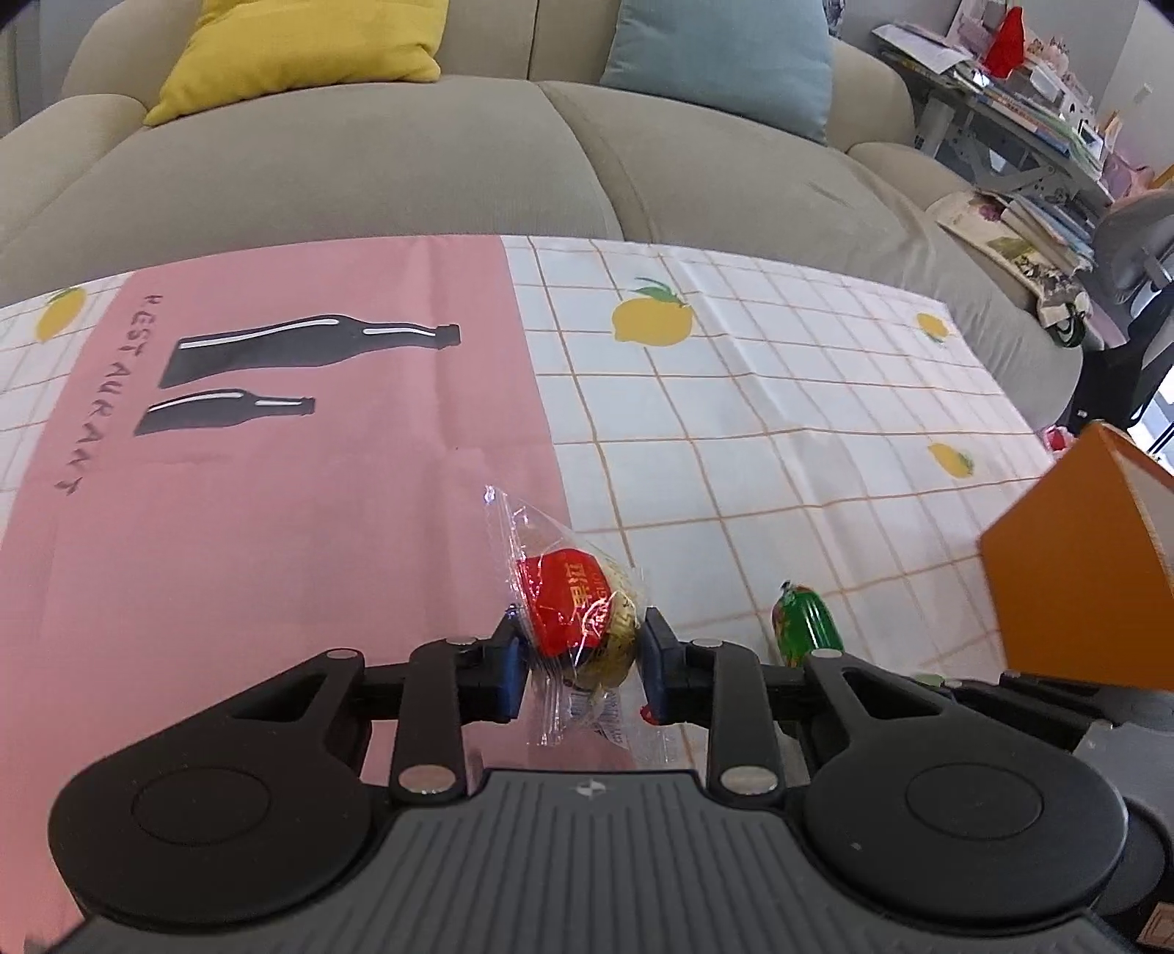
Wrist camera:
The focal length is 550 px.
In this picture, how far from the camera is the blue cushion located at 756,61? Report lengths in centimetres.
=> 72.9 cm
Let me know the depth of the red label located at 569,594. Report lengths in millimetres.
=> 131 mm
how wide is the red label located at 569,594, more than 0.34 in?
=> Yes
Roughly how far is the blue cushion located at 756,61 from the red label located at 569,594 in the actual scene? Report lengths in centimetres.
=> 105.0 cm
